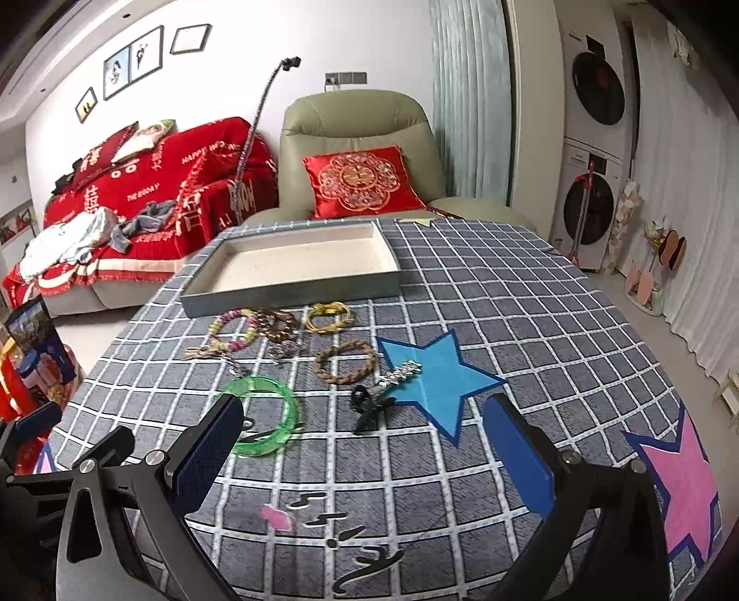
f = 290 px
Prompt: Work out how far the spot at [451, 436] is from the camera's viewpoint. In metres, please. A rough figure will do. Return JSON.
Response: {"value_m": 0.20}

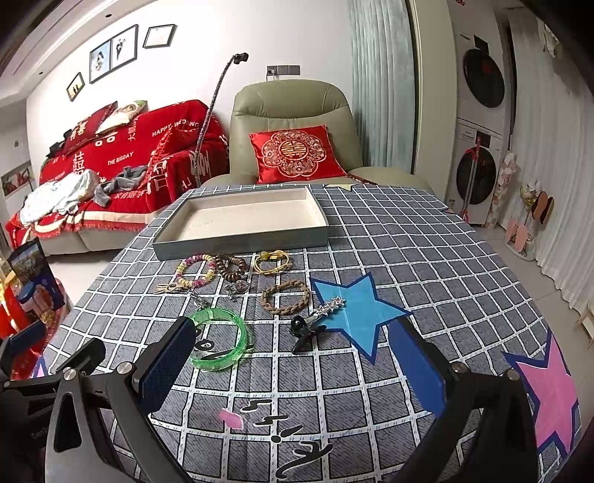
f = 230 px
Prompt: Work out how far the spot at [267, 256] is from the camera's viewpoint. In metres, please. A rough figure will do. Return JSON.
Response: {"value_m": 0.33}

